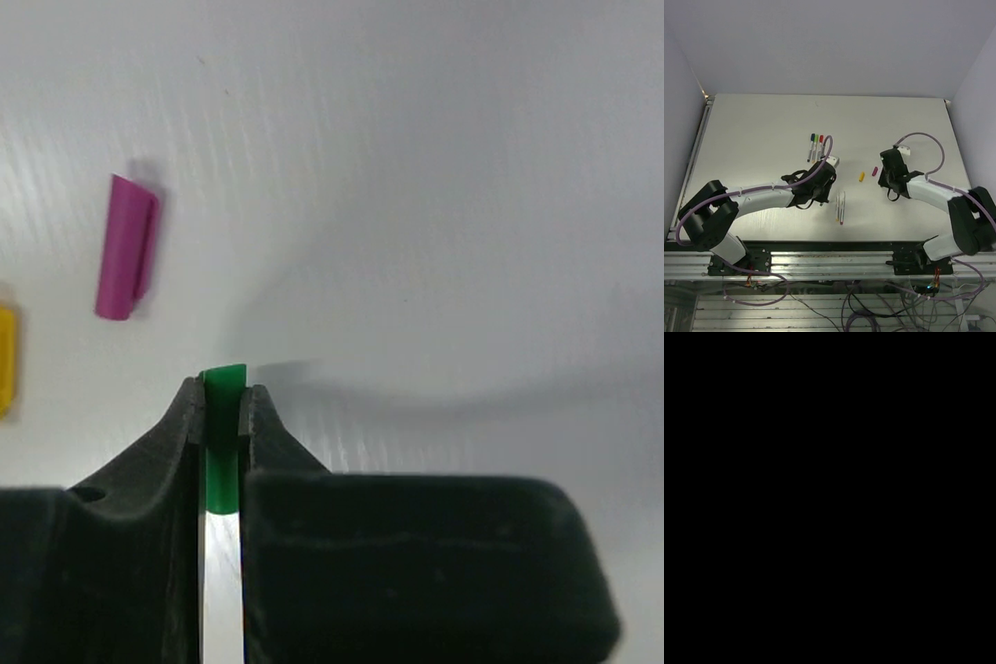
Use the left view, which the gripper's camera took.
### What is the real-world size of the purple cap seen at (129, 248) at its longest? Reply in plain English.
I make the purple cap seen at (129, 248) about 0.041 metres.

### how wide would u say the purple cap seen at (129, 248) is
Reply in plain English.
It's about 0.015 metres across.

